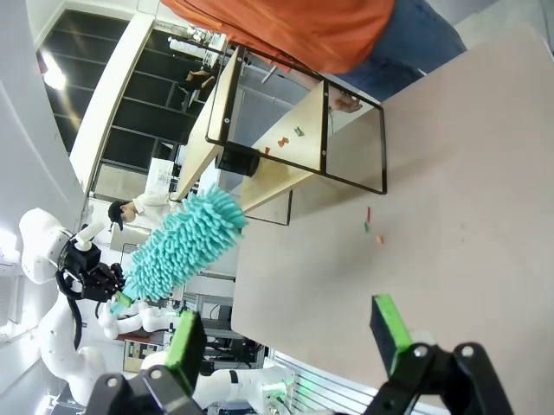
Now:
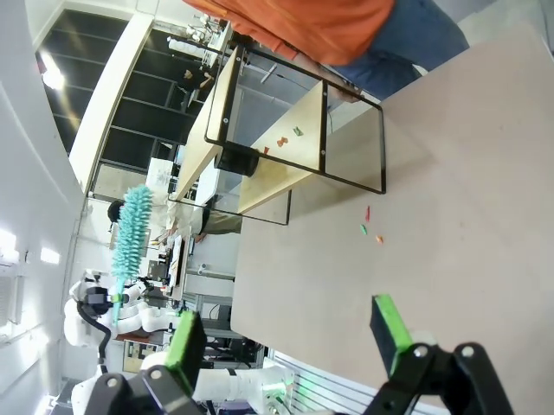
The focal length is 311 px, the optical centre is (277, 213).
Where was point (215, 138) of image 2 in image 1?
[217, 138]
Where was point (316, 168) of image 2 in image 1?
[317, 168]
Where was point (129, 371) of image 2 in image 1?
[129, 371]
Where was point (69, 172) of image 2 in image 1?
[70, 172]
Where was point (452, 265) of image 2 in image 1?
[452, 266]
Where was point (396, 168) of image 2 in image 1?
[397, 169]
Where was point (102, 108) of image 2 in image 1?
[103, 108]
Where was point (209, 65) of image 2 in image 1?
[210, 65]
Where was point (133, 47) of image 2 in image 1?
[134, 47]
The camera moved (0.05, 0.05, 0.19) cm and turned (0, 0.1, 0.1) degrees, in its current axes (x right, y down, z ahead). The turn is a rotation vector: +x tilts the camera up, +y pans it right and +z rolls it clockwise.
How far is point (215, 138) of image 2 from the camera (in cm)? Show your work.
In image 1: (217, 138)
Lens distortion: small
Corrected for the turn = (217, 138) rotated by (0, -0.1, -0.1) degrees = (216, 138)
Disparity in x = 216 - 215 = 1 px, too small to triangulate
Depth ~ 45.9 cm
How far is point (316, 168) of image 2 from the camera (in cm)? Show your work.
In image 1: (317, 168)
Lens distortion: small
Corrected for the turn = (317, 168) rotated by (0, -0.1, -0.1) degrees = (316, 168)
Disparity in x = 316 - 316 = 0 px, too small to triangulate
Depth ~ 52.9 cm
